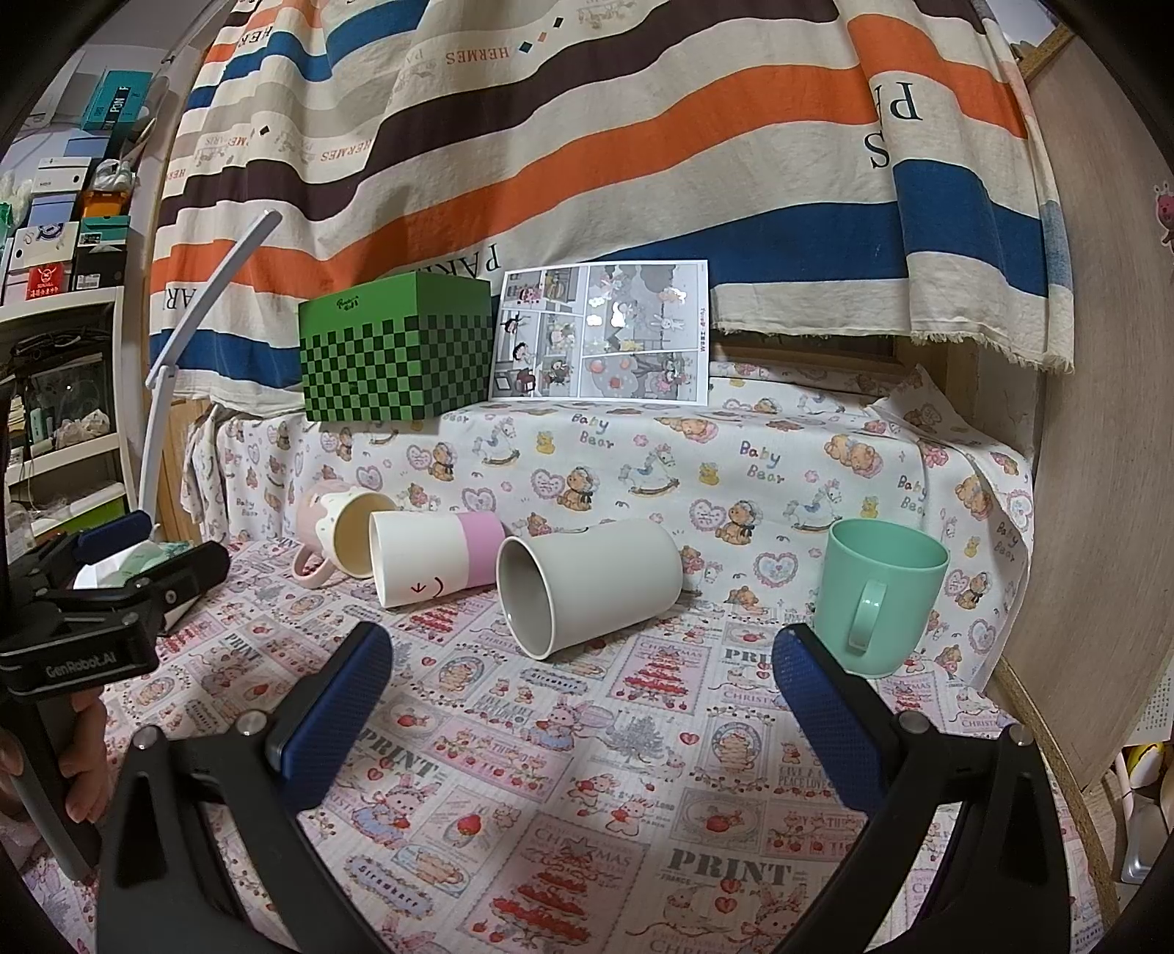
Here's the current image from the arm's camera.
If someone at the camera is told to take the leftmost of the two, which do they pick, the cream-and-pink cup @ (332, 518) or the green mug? the cream-and-pink cup
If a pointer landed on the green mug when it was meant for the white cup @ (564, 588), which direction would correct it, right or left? left
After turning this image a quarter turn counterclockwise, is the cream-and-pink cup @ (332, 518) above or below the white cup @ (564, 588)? below
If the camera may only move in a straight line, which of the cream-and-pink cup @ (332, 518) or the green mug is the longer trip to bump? the cream-and-pink cup
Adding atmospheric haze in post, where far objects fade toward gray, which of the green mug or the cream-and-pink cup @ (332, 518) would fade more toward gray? the cream-and-pink cup
